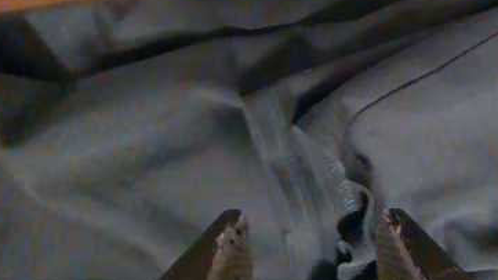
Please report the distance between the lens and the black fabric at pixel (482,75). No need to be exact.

It's roughly 19 cm from the lens.

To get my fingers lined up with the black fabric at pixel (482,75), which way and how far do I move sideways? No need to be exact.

It's 7 cm to the right.

